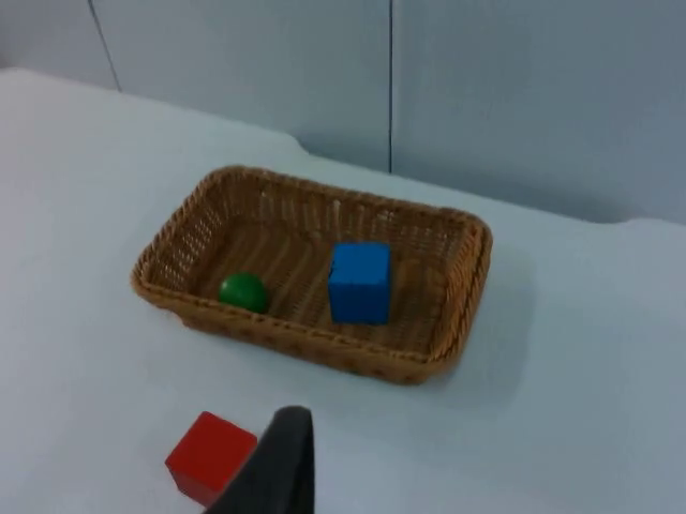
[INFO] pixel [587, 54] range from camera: 58.6 cm.
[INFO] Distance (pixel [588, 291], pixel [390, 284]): 18.4 cm.
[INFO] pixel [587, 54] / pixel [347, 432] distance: 39.2 cm.
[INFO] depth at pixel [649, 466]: 49.0 cm.
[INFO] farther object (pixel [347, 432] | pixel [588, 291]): Pixel [588, 291].
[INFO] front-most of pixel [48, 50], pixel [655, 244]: Pixel [655, 244].
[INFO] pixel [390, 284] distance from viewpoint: 60.5 cm.
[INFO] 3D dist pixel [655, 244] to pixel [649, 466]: 24.9 cm.
